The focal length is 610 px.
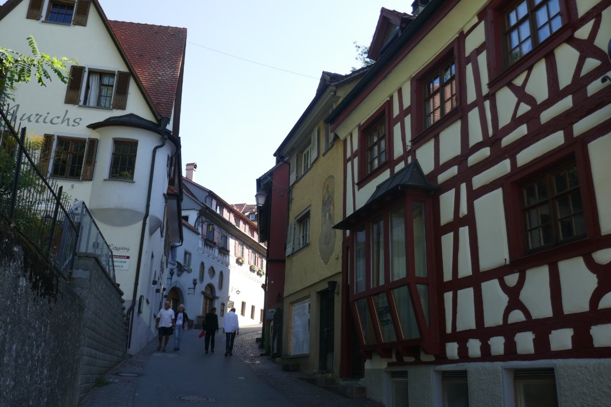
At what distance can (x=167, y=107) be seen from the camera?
2277 cm

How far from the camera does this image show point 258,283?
5797cm

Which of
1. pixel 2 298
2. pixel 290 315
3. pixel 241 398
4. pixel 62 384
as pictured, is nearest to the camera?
pixel 2 298

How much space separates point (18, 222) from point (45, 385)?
7.28 feet

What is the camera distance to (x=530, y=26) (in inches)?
353

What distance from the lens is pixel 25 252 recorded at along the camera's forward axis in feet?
19.8

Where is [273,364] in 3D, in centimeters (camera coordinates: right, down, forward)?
(-99, 497, 1870)

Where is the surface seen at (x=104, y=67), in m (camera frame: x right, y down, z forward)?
(-7.41, -5.01, 22.33)

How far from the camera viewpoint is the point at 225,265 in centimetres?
5009

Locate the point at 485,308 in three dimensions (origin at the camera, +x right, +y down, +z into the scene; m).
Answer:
(2.65, 1.55, 8.93)

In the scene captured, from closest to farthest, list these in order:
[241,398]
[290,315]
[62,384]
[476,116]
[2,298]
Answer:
[2,298] < [62,384] < [476,116] < [241,398] < [290,315]

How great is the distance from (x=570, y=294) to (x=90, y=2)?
2138 cm

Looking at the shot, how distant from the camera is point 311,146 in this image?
18828mm

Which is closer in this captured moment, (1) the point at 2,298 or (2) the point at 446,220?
(1) the point at 2,298

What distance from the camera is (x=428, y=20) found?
11406 millimetres

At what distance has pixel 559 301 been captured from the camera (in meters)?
7.46

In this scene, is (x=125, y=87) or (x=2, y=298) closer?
(x=2, y=298)

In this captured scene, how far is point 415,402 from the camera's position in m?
10.3

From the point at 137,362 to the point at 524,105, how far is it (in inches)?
473

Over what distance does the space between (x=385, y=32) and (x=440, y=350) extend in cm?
875

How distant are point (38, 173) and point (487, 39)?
7049mm

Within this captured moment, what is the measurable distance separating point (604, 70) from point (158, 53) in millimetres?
21548

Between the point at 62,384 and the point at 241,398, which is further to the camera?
the point at 241,398
